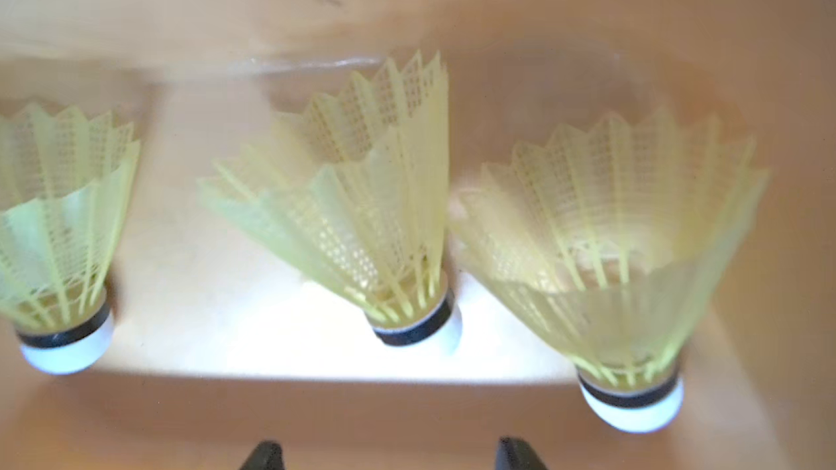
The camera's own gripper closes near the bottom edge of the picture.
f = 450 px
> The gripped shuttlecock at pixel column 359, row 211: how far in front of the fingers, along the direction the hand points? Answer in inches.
0.8 in
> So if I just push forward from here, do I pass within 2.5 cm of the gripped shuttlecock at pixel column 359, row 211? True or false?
false
